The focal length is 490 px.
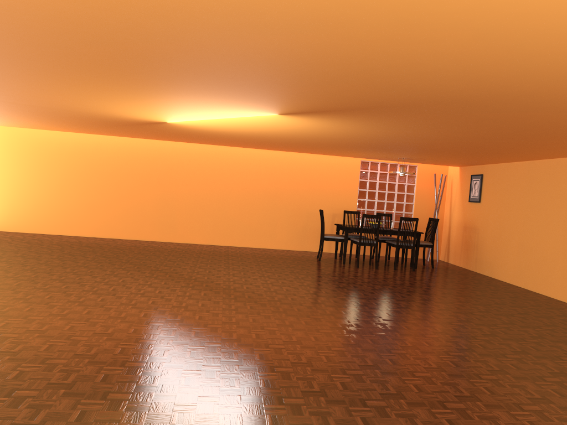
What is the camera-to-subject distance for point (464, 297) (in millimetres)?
5571

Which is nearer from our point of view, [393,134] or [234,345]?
[234,345]

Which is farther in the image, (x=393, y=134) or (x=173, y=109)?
(x=393, y=134)

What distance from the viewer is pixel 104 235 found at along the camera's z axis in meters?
8.42

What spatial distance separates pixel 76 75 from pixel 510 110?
3.01 m

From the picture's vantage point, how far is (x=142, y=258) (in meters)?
6.51

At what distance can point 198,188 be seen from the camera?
8566 mm

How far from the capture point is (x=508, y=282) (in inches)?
273

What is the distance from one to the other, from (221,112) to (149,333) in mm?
2146

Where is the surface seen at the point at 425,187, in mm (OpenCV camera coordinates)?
(2615, -464, 9040)

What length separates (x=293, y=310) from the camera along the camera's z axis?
4.32 m

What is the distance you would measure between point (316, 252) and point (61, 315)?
5697mm

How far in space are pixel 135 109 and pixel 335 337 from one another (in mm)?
2904

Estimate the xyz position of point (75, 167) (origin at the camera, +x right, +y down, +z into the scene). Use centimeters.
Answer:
(-352, -75, 831)

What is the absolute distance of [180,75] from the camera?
3.12 metres

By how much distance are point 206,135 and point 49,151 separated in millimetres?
3258

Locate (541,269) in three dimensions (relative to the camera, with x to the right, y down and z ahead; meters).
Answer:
(3.28, 0.72, 6.24)

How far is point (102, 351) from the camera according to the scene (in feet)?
9.57

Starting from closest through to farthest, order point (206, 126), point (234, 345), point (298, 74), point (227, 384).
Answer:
point (227, 384) → point (298, 74) → point (234, 345) → point (206, 126)

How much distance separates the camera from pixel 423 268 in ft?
25.4

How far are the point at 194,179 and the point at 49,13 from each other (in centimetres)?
646

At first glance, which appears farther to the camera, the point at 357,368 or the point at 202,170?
the point at 202,170

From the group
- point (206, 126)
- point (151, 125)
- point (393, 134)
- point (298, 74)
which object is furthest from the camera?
point (151, 125)
